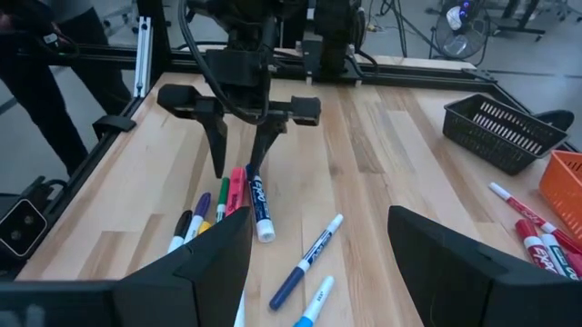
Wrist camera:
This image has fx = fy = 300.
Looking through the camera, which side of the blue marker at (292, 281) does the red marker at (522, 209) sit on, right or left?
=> right
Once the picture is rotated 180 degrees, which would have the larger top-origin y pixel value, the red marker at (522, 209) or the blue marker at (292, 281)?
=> the red marker
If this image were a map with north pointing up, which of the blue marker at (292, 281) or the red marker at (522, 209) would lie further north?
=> the red marker
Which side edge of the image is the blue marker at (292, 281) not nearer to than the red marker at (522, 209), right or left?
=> right
